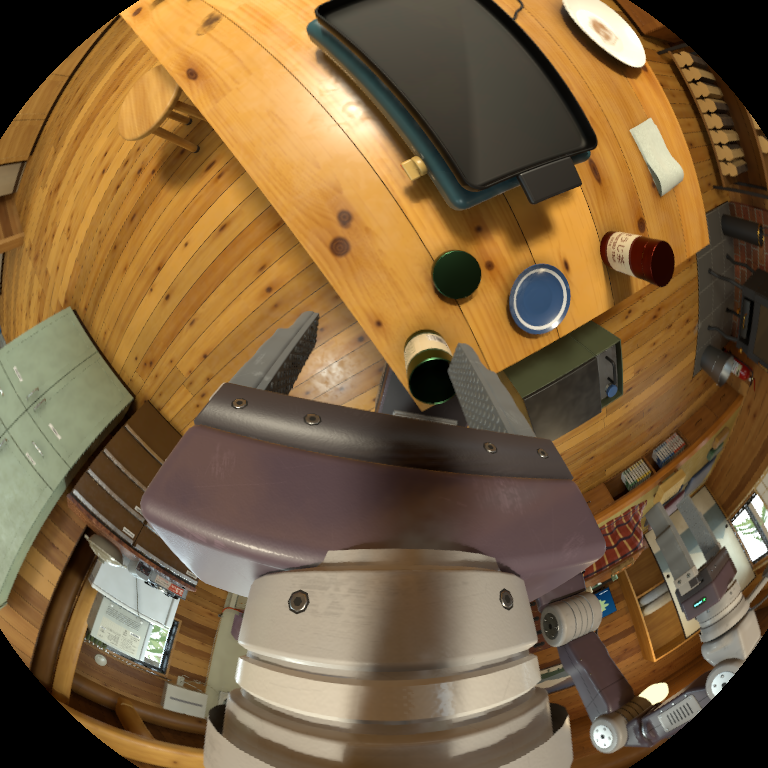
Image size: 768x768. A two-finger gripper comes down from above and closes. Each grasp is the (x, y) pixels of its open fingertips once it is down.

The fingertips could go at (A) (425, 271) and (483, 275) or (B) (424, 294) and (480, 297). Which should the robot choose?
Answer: A

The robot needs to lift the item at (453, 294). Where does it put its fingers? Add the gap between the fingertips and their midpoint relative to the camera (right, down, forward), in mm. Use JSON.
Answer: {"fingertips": [[439, 297], [470, 248]], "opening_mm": 90, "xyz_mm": [105, -164, 376]}

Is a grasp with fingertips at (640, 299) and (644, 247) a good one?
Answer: No

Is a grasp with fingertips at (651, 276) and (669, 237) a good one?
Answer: No

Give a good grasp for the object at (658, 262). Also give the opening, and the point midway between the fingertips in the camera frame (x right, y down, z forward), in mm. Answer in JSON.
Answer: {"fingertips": [[645, 286], [651, 232]], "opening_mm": 90, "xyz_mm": [411, -192, 250]}

